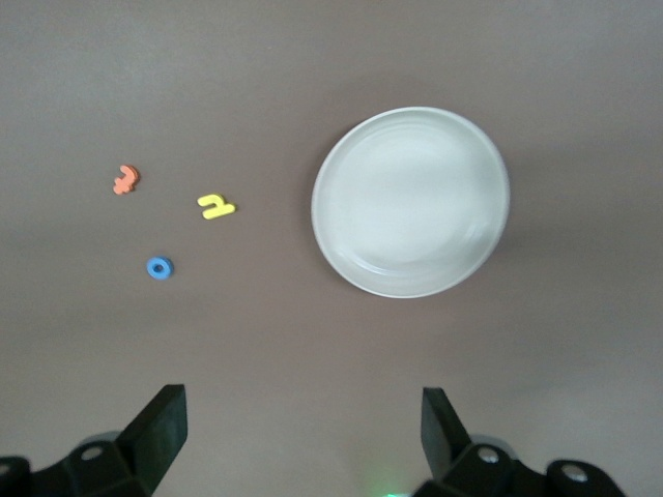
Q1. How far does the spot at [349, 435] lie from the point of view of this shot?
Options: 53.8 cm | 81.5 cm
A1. 53.8 cm

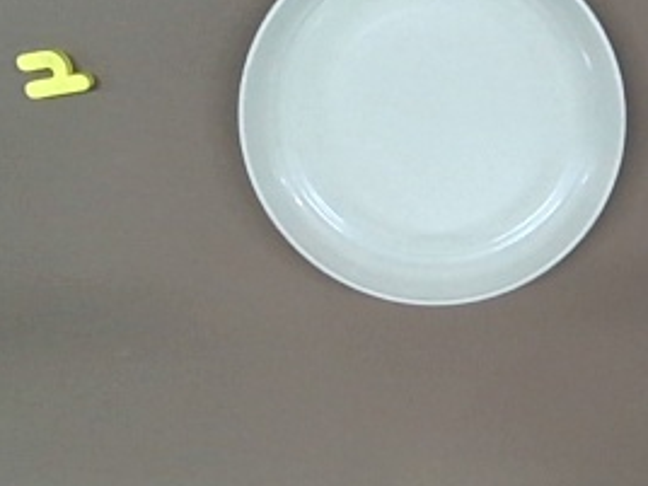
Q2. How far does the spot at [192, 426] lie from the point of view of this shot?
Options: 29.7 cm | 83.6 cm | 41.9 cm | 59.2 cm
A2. 59.2 cm

